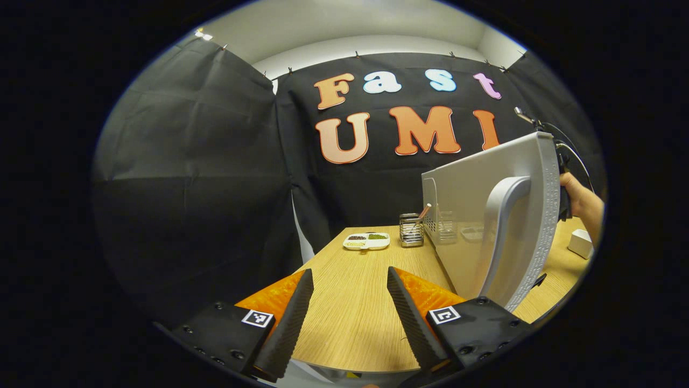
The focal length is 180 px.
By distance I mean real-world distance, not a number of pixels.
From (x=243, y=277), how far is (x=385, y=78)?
154.9 centimetres

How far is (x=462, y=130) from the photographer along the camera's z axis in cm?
78.2

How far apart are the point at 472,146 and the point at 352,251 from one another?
942 millimetres

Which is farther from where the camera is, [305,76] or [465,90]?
[305,76]

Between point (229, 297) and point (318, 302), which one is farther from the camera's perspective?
point (229, 297)

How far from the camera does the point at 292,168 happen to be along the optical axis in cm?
109.7

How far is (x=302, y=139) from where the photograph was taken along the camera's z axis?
109.6cm

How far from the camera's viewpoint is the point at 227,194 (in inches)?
25.07

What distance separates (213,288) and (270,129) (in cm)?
107.7

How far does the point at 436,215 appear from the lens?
446mm

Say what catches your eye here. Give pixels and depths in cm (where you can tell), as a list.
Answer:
- table (354, 312): 23.0 cm
- wire holder (412, 230)
- white divided dish (367, 240): 63.4 cm
- open door (468, 226)
- small white box (580, 243)

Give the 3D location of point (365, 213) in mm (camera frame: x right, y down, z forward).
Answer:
(129, 115, 1034)

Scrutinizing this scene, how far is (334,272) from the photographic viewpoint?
0.400 m

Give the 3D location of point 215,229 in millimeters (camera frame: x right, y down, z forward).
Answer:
(-525, 155, 550)

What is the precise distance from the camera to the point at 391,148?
91.5 cm

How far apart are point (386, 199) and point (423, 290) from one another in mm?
901

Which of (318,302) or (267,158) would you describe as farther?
(267,158)

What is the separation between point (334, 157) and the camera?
40.12 inches
